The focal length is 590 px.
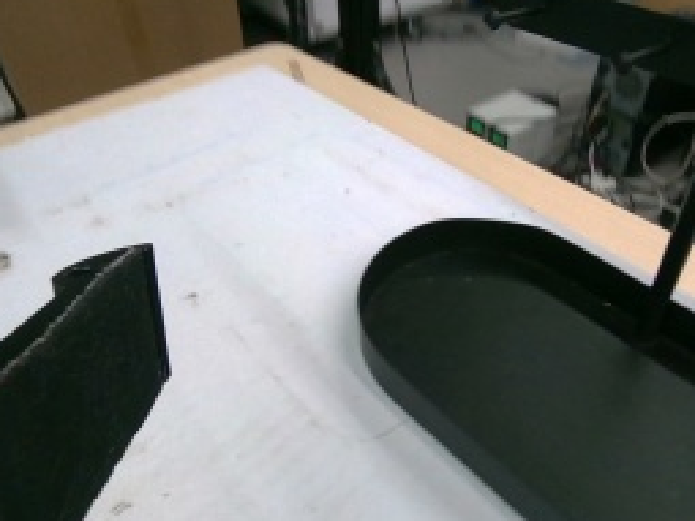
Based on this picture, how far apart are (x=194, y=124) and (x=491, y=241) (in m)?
0.333

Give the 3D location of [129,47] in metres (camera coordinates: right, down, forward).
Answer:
(-0.705, -0.692, 1.938)

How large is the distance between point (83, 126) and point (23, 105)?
1.520 m

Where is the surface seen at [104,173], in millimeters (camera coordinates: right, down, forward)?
(-211, -77, 529)

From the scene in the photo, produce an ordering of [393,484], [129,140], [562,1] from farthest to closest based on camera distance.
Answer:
[129,140] → [393,484] → [562,1]

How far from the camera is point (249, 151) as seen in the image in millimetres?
548

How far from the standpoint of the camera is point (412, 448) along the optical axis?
31.1 centimetres

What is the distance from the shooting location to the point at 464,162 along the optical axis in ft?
1.813

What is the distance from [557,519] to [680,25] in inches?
8.60

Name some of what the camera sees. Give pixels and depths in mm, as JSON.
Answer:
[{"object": "tray", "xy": [568, 418], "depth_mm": 319}]

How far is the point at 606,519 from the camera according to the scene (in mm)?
278

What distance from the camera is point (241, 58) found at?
760 mm

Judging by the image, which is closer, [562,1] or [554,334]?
[562,1]

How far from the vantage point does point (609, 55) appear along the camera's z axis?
26.7 centimetres

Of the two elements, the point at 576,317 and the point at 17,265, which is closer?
the point at 576,317

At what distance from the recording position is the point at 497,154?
1.855 feet

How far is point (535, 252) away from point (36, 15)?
72.95 inches

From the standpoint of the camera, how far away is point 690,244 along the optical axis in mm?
295
